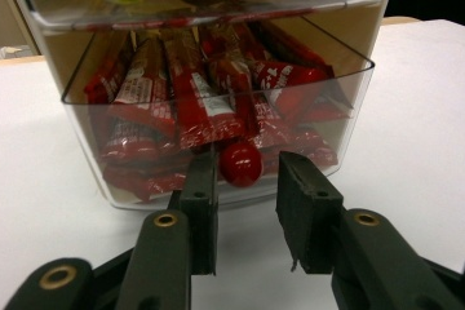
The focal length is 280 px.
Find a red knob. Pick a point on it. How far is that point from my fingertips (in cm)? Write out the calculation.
Where the fingertips would meet: at (249, 173), depth ≈ 11.4 cm
Red knob: at (240, 162), depth ≈ 9.0 cm
Ahead = object depth - fingertip depth = 9.0 - 11.4 = -2.4 cm
Right of the fingertips ≈ -0.5 cm
Down from the fingertips ≈ -0.5 cm
Distance = √(ahead² + right² + down²) = √((-2.4)² + (-0.5)² + (-0.5)²) = 2.5 cm
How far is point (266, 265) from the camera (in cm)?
13.6
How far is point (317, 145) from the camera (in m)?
0.133
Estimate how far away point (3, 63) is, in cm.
33.0
